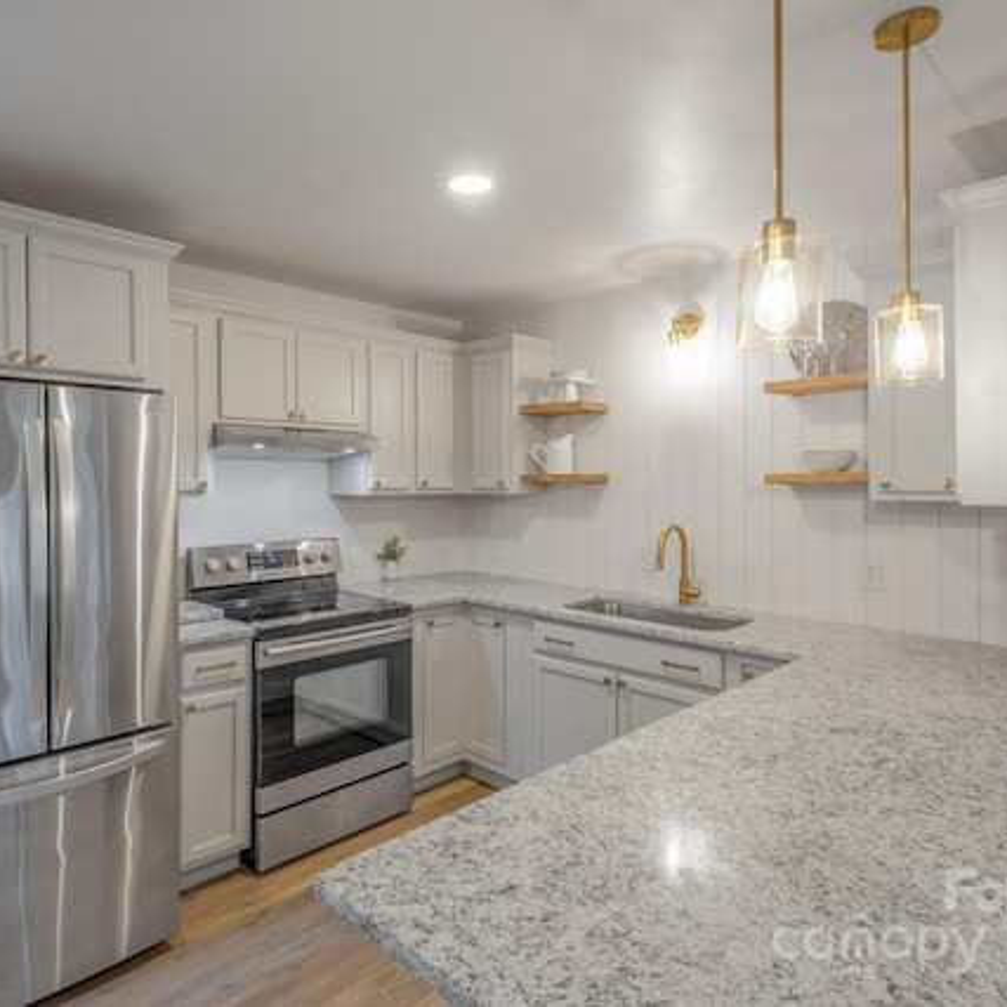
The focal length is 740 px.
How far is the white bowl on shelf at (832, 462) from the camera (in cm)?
277.1
